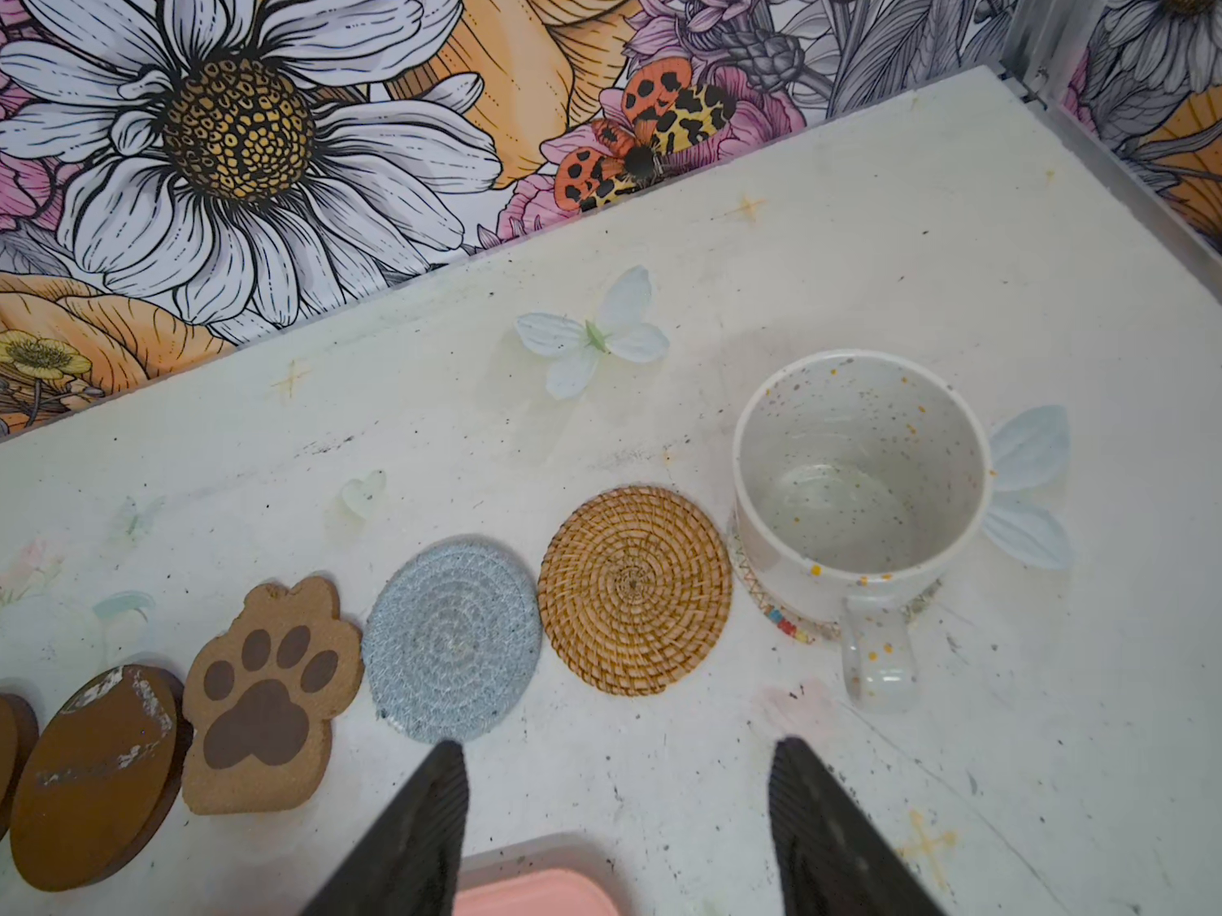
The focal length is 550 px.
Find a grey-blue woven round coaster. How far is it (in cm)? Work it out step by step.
Pixel: (450, 642)
Edge pixels: (362, 654), (542, 625)
Span in the image = √((542 − 362)² + (654 − 625)²) = 182 px
Physical span ≈ 10.8 cm
Depth = focal length × physical span ÷ span in the image = 550 × 10.8 ÷ 182 = 32.6 cm
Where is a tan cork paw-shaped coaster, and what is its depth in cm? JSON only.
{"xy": [266, 692], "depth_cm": 31.7}
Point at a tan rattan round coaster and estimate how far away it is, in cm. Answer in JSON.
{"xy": [632, 592], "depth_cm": 29.7}
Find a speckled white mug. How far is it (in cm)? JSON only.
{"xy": [858, 480], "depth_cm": 28.4}
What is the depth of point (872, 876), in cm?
6.4
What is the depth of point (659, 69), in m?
0.40
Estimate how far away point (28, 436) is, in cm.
47.9
